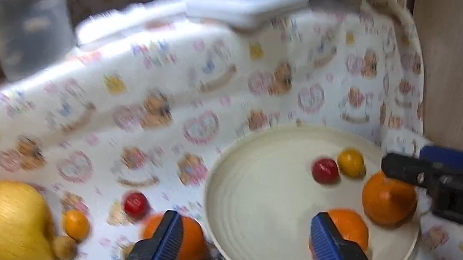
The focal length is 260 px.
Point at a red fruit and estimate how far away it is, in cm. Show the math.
Pixel: (324, 170)
Edges: (322, 158), (328, 184)
Apparent size = sqrt((328 - 322)**2 + (184 - 158)**2) = 27 px
Real size ~ 2.6 cm
Depth = focal length * real size / apparent size = 260 * 2.6 / 27 = 25.0 cm
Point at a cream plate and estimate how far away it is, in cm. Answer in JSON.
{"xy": [263, 197], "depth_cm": 24.0}
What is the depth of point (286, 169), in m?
0.267
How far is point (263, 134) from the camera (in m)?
0.281
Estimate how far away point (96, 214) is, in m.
0.224
